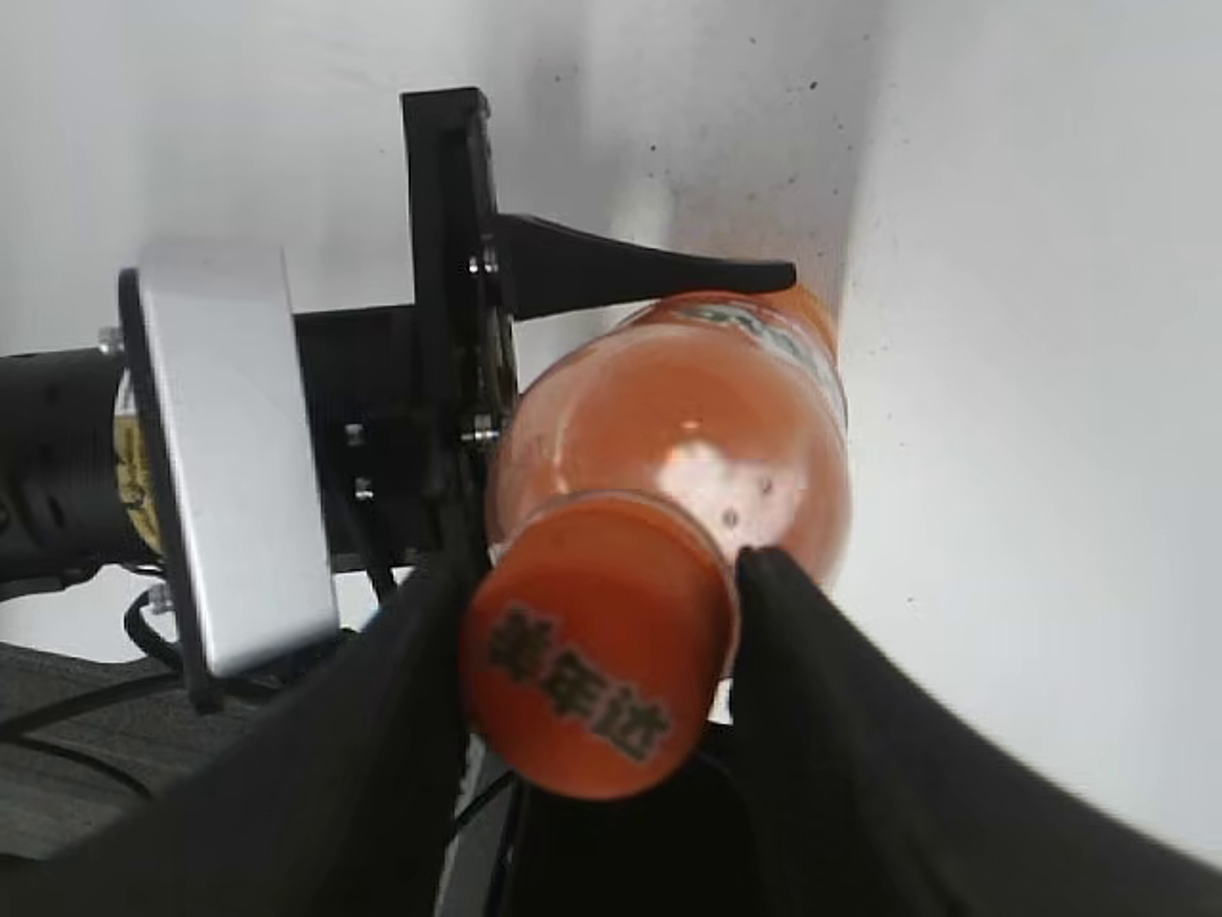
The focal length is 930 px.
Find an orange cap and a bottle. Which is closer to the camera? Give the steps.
Orange cap: pixel (600, 631), depth: about 10.3 cm
Bottle: pixel (680, 444), depth: about 14.2 cm
Compare the depths: 10.3 < 14.2
Closer: orange cap
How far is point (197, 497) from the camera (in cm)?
15.6
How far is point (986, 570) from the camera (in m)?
0.32
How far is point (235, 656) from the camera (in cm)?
16.5
